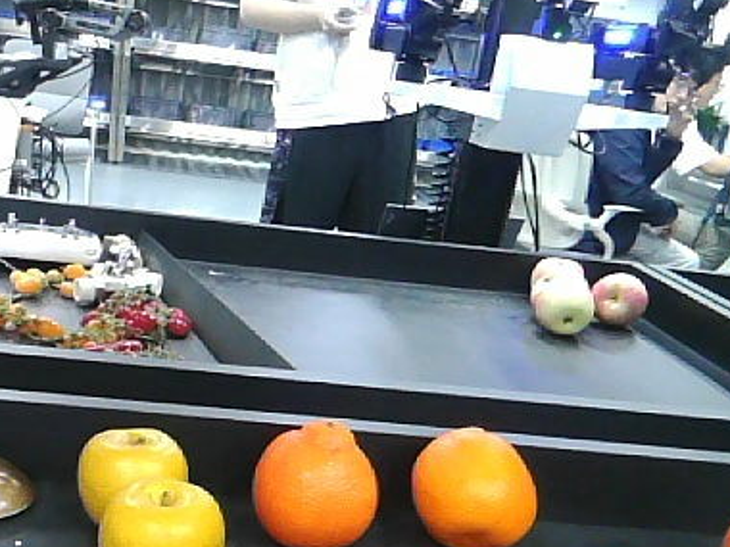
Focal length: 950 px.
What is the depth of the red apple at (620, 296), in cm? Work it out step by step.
True span ~ 7.9 cm
Edge pixels: (620, 273), (620, 325)
Span in the image = 325 - 273 = 52 px
Depth = focal length * true span / span in the image = 950 * 7.9 / 52 = 144.3 cm
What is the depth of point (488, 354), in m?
1.26
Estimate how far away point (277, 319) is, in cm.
128.8
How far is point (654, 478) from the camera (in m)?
0.81
